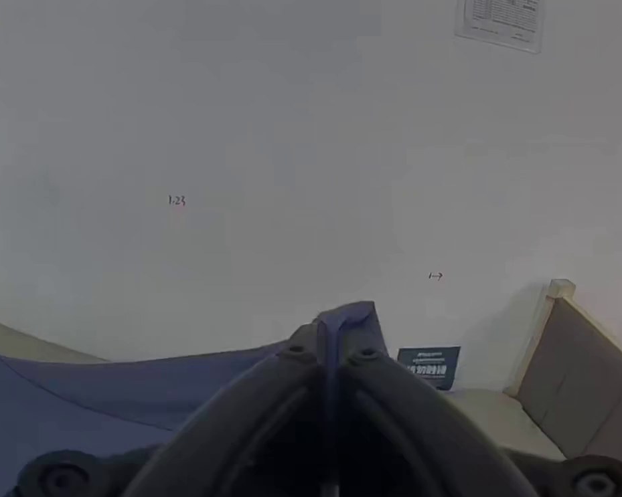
more distant: the spot at pixel x=417, y=269 or the spot at pixel x=614, y=367: The spot at pixel x=417, y=269.
the spot at pixel x=610, y=190 depth: 0.82 m.
the spot at pixel x=529, y=206 range from camera: 0.83 m.
range to the spot at pixel x=529, y=167: 0.79 m.
